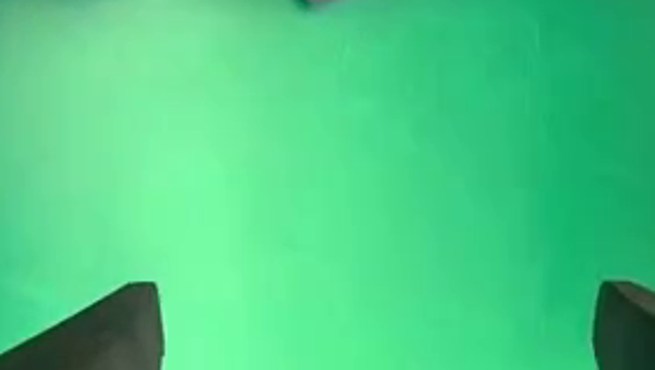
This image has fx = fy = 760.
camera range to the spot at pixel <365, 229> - 279 millimetres
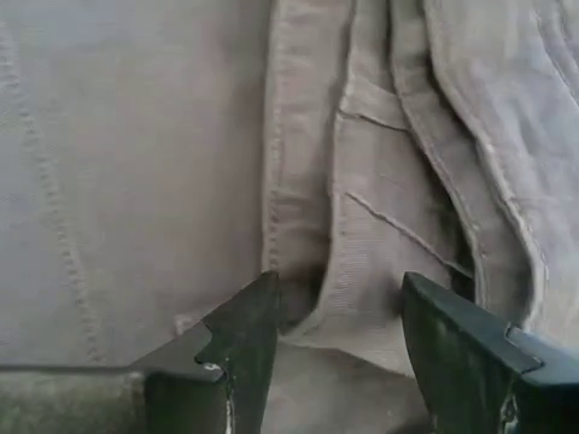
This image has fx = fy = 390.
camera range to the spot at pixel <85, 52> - 118 millimetres
